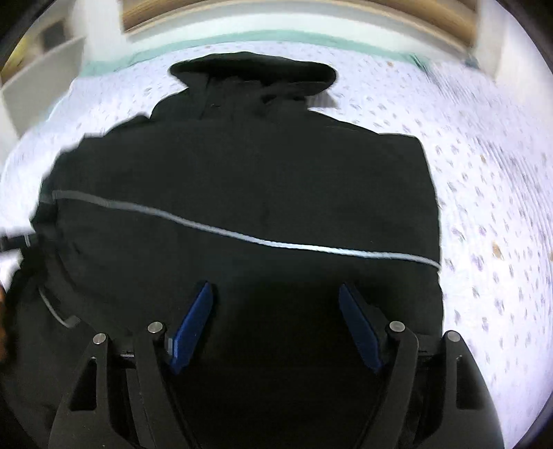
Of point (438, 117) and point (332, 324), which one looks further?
point (438, 117)

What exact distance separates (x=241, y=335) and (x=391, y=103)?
508 mm

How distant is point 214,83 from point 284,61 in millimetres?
125

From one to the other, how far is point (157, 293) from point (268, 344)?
0.259 ft

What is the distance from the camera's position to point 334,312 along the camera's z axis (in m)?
0.117

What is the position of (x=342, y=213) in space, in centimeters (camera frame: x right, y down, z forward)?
(4.6, -1.3, 14.3)

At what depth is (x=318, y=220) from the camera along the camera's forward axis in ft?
0.465

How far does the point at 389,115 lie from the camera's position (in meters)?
0.330

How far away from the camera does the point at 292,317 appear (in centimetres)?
11.5

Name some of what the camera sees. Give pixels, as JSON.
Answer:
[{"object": "bed sheet", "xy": [491, 207]}]

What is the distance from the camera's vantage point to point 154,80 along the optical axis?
456mm

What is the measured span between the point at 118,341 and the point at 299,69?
1.228ft

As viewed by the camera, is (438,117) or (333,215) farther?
(438,117)

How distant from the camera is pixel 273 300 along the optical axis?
0.392 feet

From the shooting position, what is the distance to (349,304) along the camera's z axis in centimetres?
9.9

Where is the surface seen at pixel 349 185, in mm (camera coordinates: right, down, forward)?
(55, -34, 150)

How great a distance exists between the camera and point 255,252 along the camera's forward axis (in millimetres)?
133

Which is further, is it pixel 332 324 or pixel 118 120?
pixel 118 120
